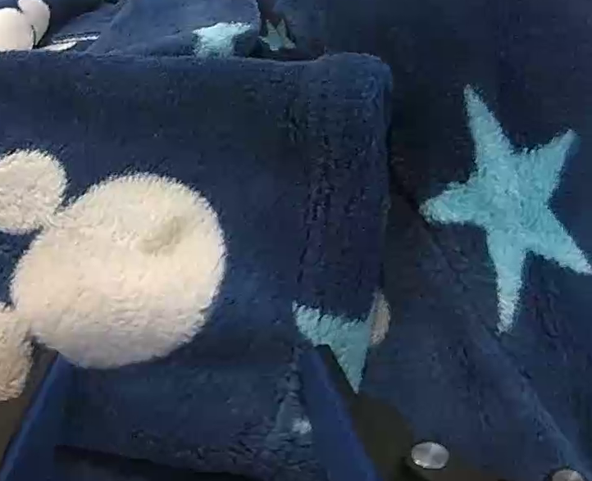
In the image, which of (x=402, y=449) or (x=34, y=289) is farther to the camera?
(x=34, y=289)

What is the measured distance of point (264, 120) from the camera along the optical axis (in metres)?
0.142

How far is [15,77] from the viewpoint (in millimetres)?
158

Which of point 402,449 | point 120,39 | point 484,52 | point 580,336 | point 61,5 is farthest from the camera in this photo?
point 61,5

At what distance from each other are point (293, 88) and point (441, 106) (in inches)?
1.72

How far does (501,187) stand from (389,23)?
0.066m

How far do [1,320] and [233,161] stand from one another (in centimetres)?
7.7

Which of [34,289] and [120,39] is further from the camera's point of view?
[120,39]

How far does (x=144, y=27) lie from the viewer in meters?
0.191

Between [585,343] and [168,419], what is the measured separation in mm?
98

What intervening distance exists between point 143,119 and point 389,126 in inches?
2.93

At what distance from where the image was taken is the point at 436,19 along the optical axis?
141 millimetres

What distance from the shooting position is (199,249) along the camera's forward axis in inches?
4.95

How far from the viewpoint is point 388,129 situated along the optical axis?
14.0 cm

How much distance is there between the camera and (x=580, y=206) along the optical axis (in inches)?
4.83

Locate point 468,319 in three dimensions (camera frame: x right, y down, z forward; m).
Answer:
(0.041, 0.018, 0.113)

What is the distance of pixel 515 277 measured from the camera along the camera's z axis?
116 mm

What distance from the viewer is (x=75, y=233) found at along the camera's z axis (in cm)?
12.7

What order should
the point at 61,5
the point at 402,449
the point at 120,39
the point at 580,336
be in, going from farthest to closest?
the point at 61,5
the point at 120,39
the point at 580,336
the point at 402,449

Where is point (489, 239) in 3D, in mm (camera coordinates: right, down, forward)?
(50, 0, 122)

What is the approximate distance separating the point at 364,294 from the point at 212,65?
0.085m

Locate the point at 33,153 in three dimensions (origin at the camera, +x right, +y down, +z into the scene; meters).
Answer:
(-0.083, -0.028, 0.143)
